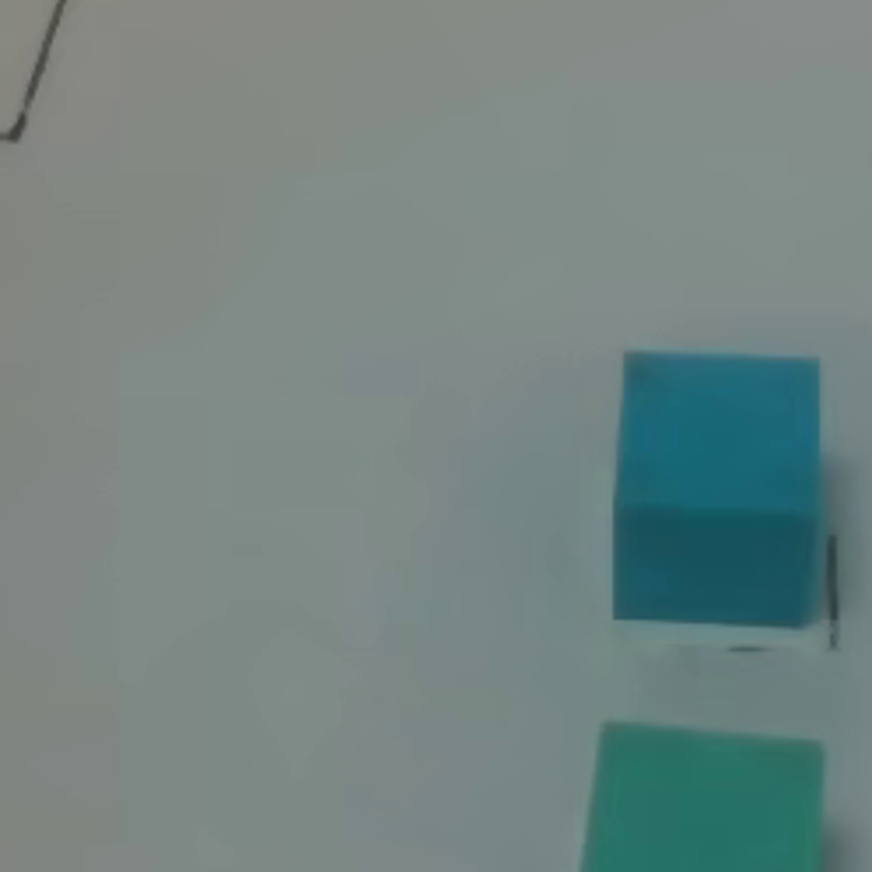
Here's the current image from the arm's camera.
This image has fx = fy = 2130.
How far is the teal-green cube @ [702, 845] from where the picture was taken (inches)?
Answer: 14.6 inches
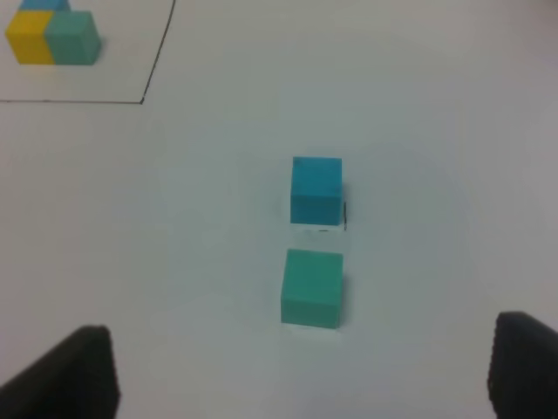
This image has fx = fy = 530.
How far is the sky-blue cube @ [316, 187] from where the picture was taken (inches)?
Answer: 16.4 inches
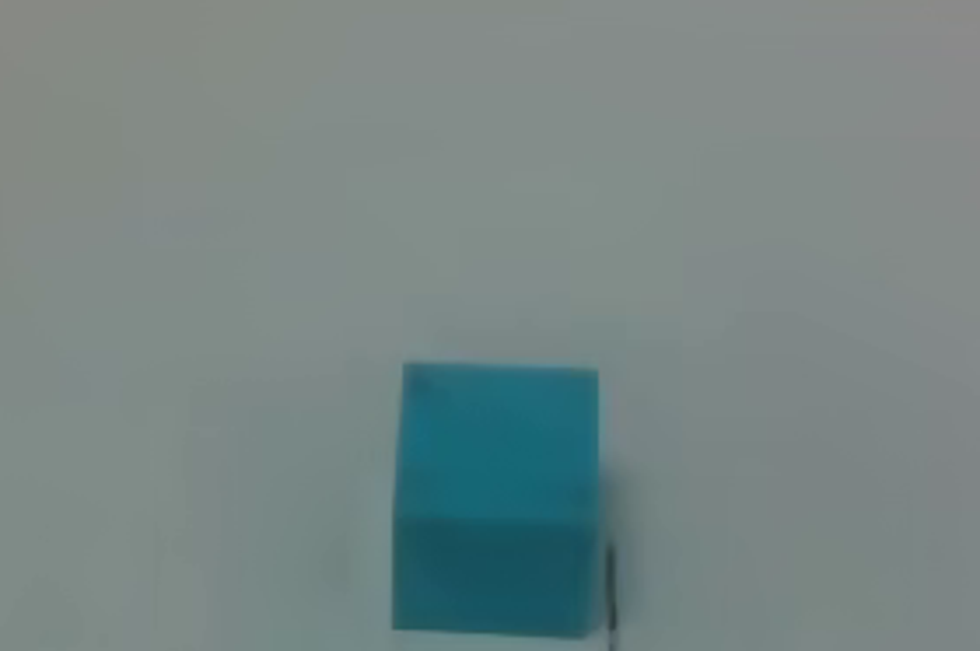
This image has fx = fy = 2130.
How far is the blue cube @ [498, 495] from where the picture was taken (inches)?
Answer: 16.4 inches
